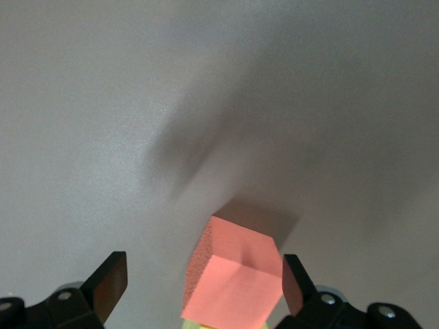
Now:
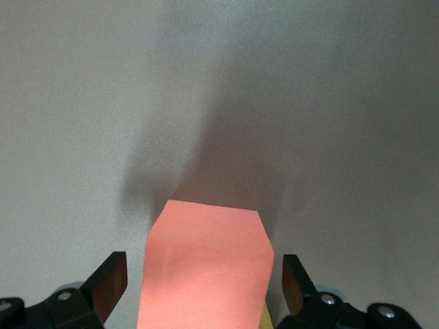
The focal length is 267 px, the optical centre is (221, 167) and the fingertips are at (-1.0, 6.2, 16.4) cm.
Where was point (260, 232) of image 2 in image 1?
[275, 255]
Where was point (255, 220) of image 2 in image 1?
[271, 244]
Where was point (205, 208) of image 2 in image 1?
[237, 228]
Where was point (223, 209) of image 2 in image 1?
[249, 231]
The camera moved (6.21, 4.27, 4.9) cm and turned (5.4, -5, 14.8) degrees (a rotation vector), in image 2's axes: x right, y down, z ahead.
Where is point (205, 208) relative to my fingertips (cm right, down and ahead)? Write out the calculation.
Match in image 1: (237, 228)
Lens distortion: small
With the camera's turn undone = (237, 228) rotated by (-5.4, 5, -14.8) degrees = (280, 246)
Disparity in x = 280 - 205 = 75 px
Pixels from centre = 280 - 221 = 59 px
Depth = (focal length · move right - pixels from centre · move ahead) / disparity = (267 · 6.21 - 59 · 4.9) / 75 = (1658.07 - 289.1) / 75 = 1368.97 / 75 = 18.3 cm
Right of the camera = (x - centre x) · depth / focal length = (205 - 221) · 18.3 / 267 = -1.1 cm
Down from the camera = (y - centre y) · depth / focal length = (208 - 167) · 18.3 / 267 = 2.8 cm
Offset = (right, down, depth) - fingertips = (-1.1, 2.8, 18.3) - (-1.0, 6.2, 16.4) = (-0.1, -3.4, 1.9) cm
Between the fingers? no
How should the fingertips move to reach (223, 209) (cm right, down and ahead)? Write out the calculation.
Match in image 1: (249, 231)
Lens distortion: small
With the camera's turn undone = (249, 231) rotated by (-5.4, 5, -14.8) degrees = (293, 246)
Disparity in x = 293 - 223 = 70 px
Pixels from centre = 293 - 221 = 72 px
Depth = (focal length · move right - pixels from centre · move ahead) / disparity = (267 · 6.21 - 72 · 4.9) / 70 = (1658.07 - 352.8) / 70 = 1305.27 / 70 = 18.6 cm
Right of the camera = (x - centre x) · depth / focal length = (223 - 221) · 18.6 / 267 = 0.1 cm
Down from the camera = (y - centre y) · depth / focal length = (209 - 167) · 18.6 / 267 = 2.9 cm
Offset = (right, down, depth) - fingertips = (0.1, 2.9, 18.6) - (-1.0, 6.2, 16.4) = (1.1, -3.3, 2.2) cm
Between the fingers? no
